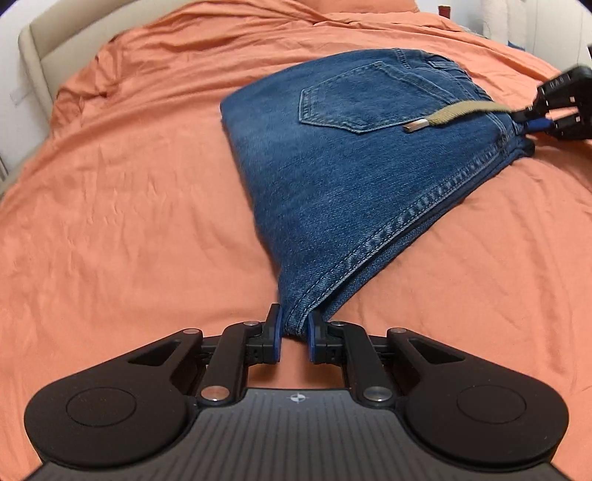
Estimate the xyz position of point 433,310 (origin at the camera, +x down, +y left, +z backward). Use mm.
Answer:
(35, -74, -133)

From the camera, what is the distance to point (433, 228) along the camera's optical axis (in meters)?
0.17

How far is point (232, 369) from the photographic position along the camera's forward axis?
0.234 ft

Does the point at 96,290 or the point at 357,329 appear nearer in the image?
the point at 357,329

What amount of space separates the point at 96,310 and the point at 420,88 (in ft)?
1.18

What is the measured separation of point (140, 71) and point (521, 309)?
0.96 metres

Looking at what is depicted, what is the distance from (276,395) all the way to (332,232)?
0.11 meters

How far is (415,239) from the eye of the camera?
163 mm

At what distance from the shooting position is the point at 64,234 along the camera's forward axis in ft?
0.74

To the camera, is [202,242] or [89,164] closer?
[202,242]

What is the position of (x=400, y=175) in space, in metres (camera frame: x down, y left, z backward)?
(-0.048, -0.070, -0.174)

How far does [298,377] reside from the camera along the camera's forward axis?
0.13 m

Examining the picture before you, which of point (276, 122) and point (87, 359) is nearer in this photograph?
point (87, 359)

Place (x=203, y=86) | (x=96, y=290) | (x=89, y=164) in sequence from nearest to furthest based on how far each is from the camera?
1. (x=96, y=290)
2. (x=89, y=164)
3. (x=203, y=86)

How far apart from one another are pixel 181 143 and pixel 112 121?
0.21 m

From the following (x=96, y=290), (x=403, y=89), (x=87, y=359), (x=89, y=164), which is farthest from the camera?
(x=89, y=164)

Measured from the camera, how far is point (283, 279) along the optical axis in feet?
0.50

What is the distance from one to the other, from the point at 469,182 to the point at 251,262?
0.564 ft

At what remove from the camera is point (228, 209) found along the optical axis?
0.21m

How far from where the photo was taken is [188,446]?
0.04 meters

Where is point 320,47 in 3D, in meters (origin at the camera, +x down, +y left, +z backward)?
(-0.427, -0.051, -0.481)

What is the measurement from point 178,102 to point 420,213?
0.39 metres

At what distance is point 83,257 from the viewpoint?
7.93 inches
